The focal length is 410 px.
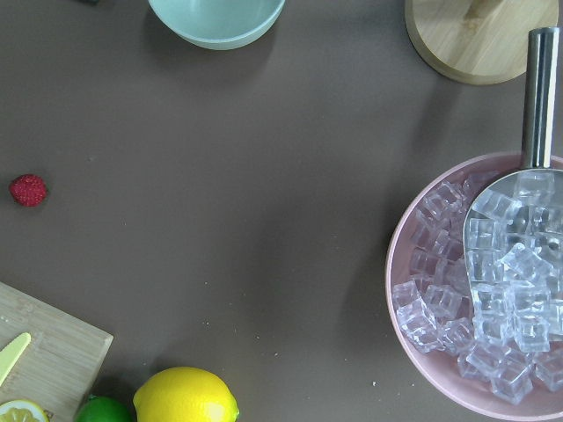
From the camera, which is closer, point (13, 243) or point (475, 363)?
point (475, 363)

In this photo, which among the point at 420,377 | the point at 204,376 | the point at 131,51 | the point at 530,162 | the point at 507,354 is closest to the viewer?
the point at 530,162

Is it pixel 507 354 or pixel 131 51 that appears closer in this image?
pixel 507 354

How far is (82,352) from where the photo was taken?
389 millimetres

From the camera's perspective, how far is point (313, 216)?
0.40 metres

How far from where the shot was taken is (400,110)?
0.41m

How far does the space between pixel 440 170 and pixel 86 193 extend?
1.163 feet

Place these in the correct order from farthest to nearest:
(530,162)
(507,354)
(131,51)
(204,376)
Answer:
(131,51) > (204,376) > (507,354) > (530,162)

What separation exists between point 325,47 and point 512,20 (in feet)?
0.60

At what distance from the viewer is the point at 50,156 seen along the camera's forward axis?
0.41 meters

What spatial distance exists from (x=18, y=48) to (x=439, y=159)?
0.45 meters

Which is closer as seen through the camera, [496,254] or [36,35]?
[496,254]

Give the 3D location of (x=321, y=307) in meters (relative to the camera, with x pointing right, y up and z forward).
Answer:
(0.038, -0.095, 0.397)

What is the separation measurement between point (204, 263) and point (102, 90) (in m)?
0.21

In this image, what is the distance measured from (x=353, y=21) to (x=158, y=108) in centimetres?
21.7

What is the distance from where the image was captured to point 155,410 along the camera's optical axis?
13.42 inches

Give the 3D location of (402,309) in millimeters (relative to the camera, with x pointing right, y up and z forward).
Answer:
(98, -81, 333)

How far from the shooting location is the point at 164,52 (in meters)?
0.42

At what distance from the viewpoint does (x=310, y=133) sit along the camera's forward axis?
0.41 m

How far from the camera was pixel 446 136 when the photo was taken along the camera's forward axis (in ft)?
1.32

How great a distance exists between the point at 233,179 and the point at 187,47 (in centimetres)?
14.5

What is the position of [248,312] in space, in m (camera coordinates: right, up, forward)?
(-0.033, -0.101, 0.399)

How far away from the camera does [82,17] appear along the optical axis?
0.42 meters
